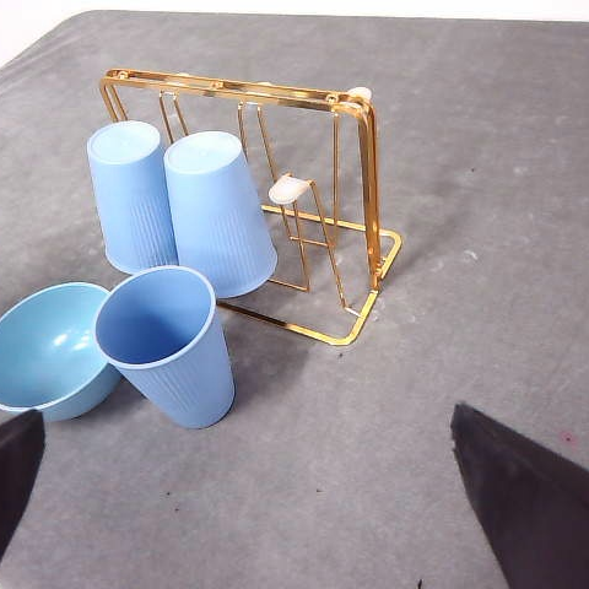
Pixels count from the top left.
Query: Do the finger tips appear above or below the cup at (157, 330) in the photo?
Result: below
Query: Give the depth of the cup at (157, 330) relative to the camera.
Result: approximately 40.0 centimetres
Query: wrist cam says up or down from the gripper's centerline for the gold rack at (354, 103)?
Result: up
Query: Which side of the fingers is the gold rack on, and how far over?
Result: right: 6.5 centimetres
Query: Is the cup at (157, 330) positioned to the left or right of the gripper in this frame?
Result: left
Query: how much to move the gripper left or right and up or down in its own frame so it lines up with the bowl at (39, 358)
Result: left: 17.8 centimetres / down: 15.2 centimetres
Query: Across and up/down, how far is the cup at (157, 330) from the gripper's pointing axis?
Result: left: 6.6 centimetres / down: 9.8 centimetres
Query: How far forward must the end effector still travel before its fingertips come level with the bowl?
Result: approximately 31.7 centimetres
